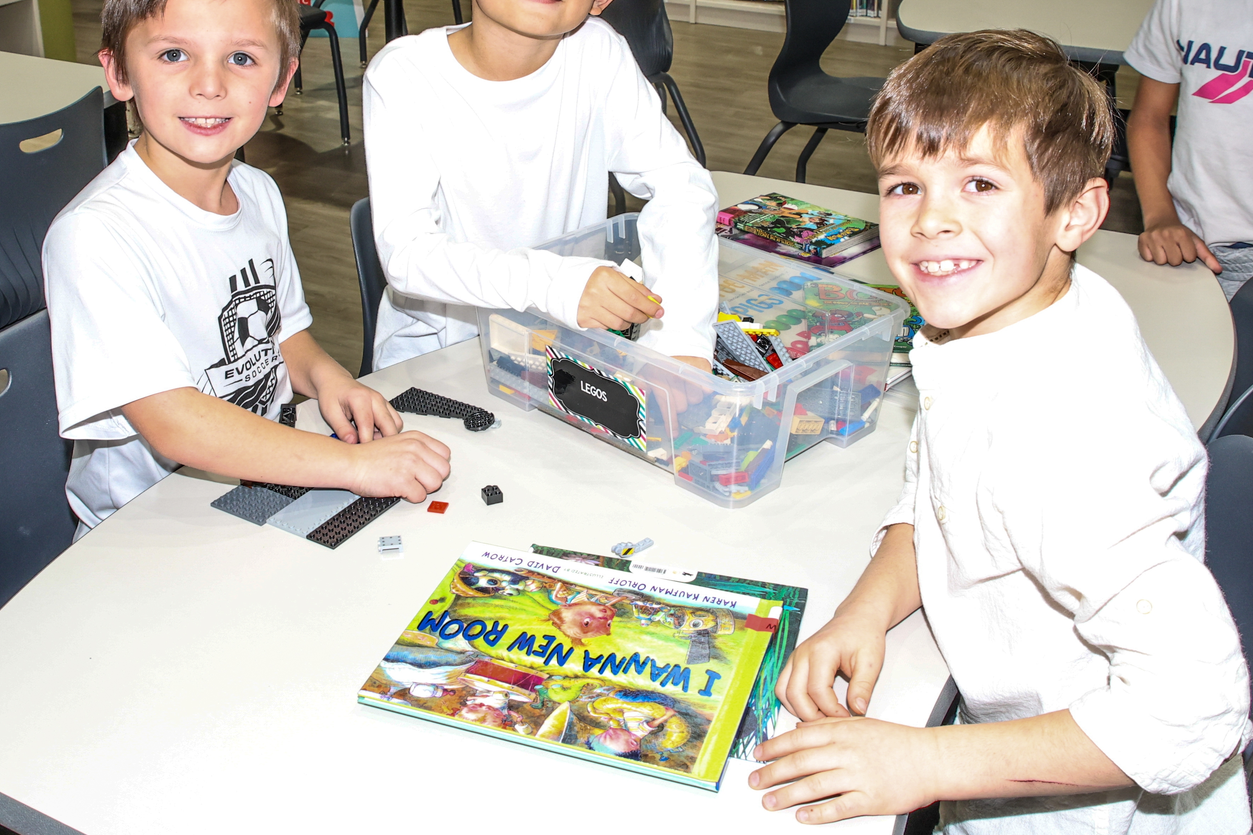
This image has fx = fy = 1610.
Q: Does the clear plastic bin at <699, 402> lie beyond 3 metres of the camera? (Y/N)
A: N
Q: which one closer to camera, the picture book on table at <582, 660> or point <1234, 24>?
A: picture book on table at <582, 660>
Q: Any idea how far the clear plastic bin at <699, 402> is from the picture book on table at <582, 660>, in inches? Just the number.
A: 11.0
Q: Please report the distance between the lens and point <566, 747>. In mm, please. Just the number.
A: 1161
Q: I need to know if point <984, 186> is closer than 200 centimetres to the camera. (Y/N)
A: Y
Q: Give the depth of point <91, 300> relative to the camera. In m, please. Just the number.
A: 1.428
